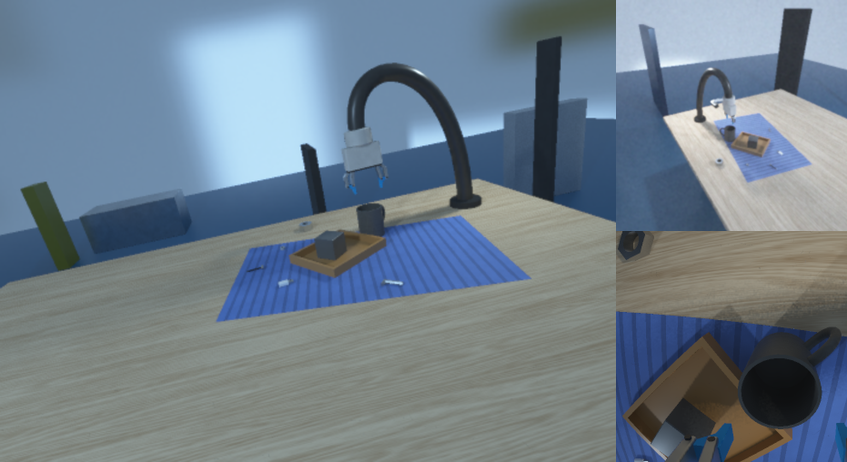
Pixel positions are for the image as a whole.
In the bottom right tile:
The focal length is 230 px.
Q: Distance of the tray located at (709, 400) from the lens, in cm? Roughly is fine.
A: 28
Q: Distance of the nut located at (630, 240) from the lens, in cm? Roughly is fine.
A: 25
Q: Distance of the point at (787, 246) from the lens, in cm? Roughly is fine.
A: 22
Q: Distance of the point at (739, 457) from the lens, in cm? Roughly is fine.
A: 29
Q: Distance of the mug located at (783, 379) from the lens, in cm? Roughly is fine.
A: 25
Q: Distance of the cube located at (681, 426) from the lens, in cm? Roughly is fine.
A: 25
